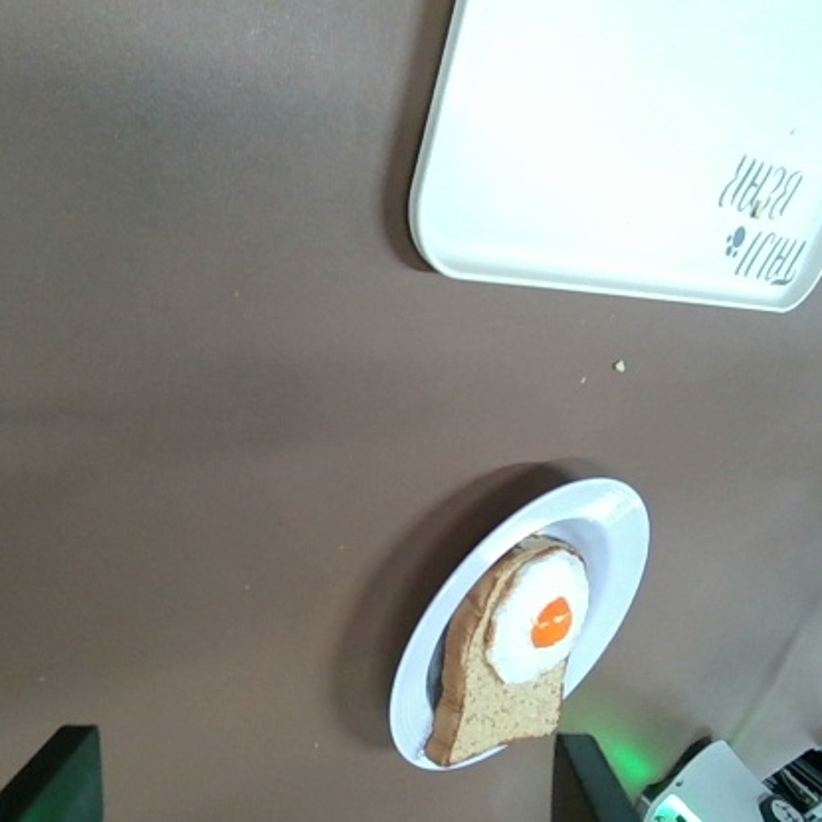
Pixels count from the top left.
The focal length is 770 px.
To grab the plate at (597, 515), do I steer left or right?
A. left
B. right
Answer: B
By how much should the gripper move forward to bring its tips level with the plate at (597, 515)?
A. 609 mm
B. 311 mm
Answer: B
